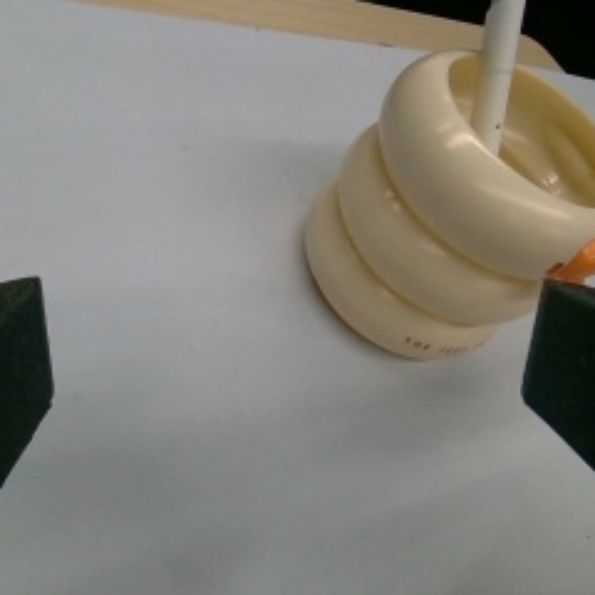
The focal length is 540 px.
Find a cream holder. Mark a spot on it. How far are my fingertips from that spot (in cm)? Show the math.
Where the fingertips would meet: pixel (300, 307), depth ≈ 11.2 cm
Cream holder: pixel (447, 221), depth ≈ 18.0 cm
Ahead = object depth - fingertip depth = 18.0 - 11.2 = 6.8 cm
Right of the fingertips ≈ 5.5 cm
Down from the fingertips ≈ -2.7 cm
Distance = √(ahead² + right² + down²) = √(6.8² + 5.5² + (-2.7)²) = 9.2 cm
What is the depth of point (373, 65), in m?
0.38
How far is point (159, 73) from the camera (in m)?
0.29
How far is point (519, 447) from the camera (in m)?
0.24
